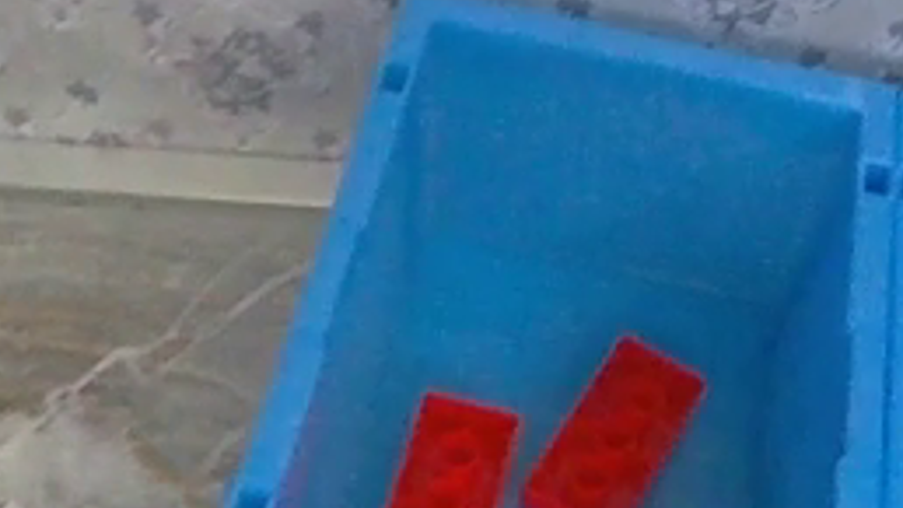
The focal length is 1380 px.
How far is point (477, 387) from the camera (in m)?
0.458
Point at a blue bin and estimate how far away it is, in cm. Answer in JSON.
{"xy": [558, 187], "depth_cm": 45.8}
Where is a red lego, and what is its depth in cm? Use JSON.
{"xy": [607, 457], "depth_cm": 42.9}
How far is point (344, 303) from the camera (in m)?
0.364
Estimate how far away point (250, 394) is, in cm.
45.6
